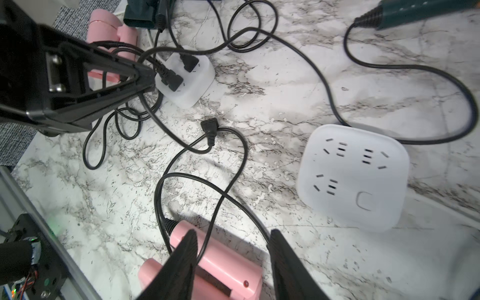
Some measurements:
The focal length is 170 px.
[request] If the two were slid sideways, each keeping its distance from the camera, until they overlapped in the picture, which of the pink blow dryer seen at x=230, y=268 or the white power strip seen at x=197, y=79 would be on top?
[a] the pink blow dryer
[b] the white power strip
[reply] a
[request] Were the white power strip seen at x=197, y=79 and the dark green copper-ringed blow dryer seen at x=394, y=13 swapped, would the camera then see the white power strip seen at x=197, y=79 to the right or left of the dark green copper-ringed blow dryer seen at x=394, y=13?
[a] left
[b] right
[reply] b
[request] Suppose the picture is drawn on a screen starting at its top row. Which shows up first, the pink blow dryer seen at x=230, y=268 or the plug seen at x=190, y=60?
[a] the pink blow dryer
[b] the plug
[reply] b
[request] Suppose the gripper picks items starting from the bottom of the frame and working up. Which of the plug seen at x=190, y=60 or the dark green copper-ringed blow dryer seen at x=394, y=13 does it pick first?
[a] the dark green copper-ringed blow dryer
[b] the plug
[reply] b
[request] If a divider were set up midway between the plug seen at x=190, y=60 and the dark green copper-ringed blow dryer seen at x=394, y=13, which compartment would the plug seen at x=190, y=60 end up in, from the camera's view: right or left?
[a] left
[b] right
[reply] a
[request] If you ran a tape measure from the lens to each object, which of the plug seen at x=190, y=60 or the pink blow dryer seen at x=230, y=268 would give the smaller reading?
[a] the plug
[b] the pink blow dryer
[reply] b
